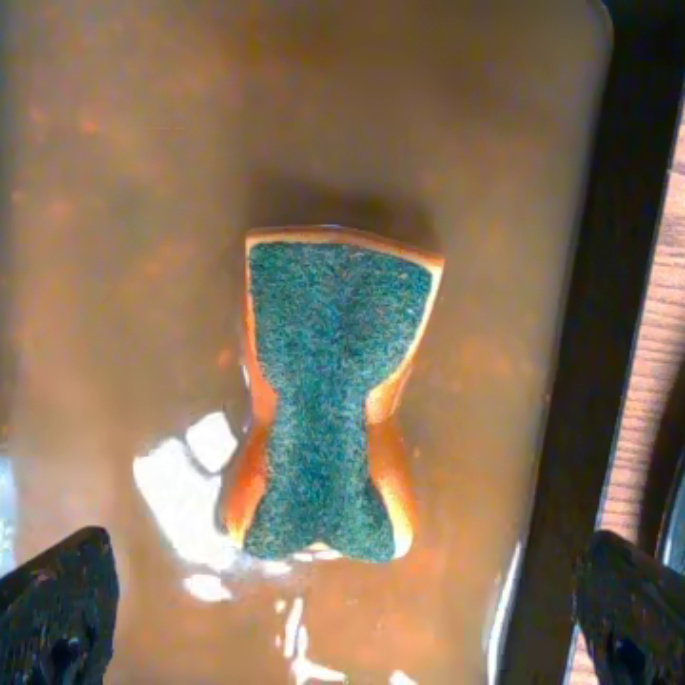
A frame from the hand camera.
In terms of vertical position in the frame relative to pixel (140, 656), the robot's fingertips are further up.
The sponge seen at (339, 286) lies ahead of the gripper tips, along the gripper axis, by 8.0 cm.
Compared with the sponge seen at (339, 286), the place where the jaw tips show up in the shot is lower.
